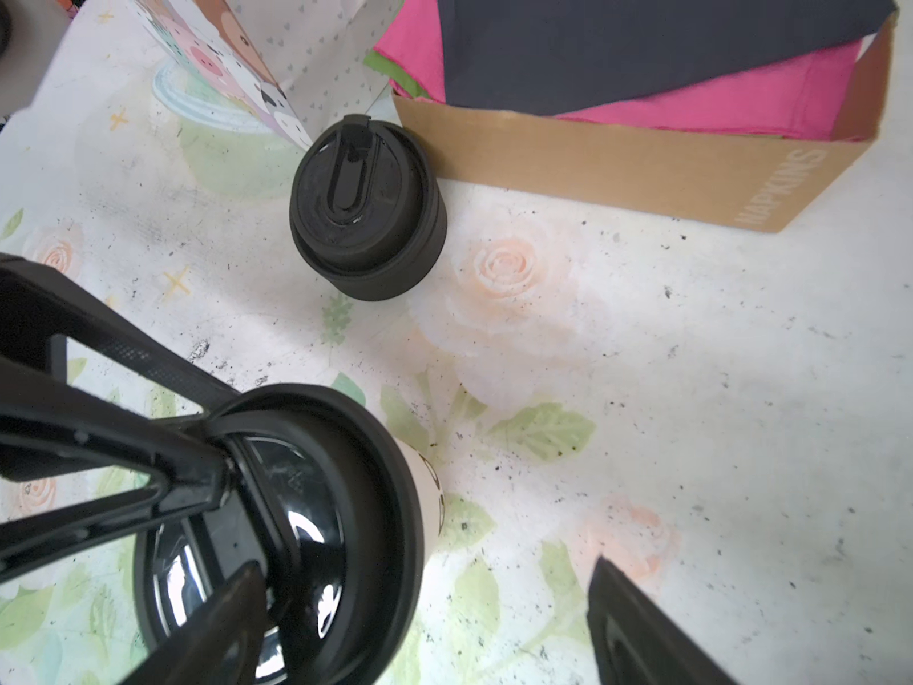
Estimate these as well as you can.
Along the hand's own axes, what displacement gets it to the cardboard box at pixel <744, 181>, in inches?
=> Estimate: 5.5 in to the right, 3.0 in up and 4.9 in forward.
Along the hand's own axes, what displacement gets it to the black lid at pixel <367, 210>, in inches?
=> Estimate: 1.3 in to the left, 2.5 in up and 5.9 in forward.
